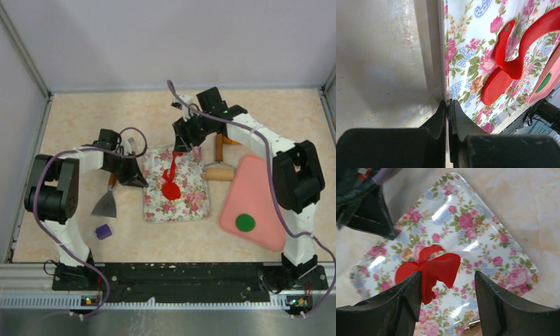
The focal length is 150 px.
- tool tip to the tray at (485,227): 12 centimeters
